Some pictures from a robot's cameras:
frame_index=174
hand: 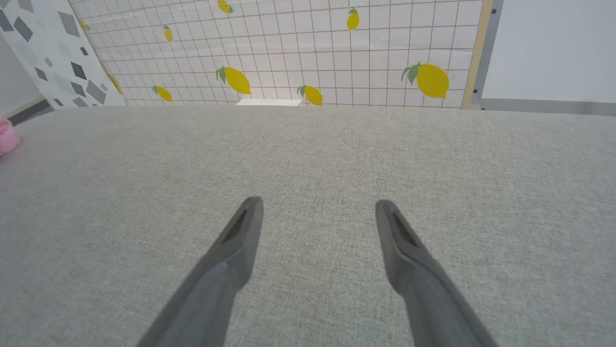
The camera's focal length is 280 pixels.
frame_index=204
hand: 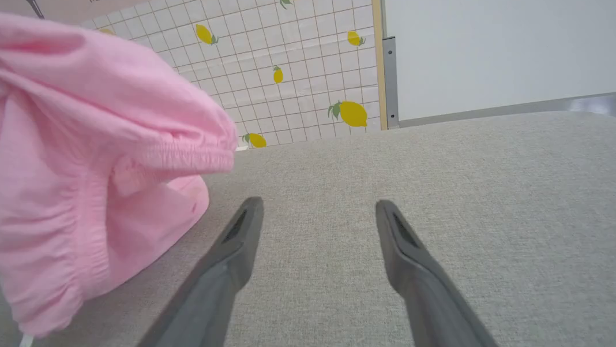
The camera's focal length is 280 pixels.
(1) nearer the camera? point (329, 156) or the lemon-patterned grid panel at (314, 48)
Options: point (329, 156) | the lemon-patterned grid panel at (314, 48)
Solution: point (329, 156)
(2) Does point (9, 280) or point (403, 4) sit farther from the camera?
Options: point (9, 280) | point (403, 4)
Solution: point (403, 4)
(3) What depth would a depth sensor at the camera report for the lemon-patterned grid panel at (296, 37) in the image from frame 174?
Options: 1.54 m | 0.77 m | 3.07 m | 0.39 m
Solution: 0.77 m
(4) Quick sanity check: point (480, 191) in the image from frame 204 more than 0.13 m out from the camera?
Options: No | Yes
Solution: Yes
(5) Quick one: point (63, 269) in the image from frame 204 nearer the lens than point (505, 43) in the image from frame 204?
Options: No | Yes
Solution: Yes
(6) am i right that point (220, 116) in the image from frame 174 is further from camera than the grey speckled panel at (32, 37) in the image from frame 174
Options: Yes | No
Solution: No
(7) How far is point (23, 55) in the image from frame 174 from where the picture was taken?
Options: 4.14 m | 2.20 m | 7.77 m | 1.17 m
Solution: 1.17 m
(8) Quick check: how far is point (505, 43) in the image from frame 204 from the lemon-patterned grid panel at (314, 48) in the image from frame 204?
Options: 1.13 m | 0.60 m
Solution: 0.60 m
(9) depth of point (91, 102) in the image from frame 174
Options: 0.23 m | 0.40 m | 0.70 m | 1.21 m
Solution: 1.21 m
